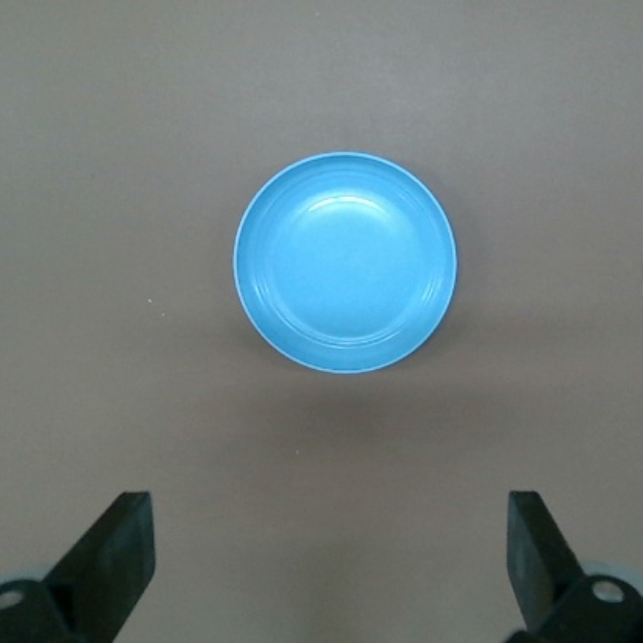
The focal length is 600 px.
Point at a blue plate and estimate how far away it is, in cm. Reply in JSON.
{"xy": [343, 244], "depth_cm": 54.7}
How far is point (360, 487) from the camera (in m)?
0.59
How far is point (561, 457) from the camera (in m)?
0.58
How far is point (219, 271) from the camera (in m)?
0.56
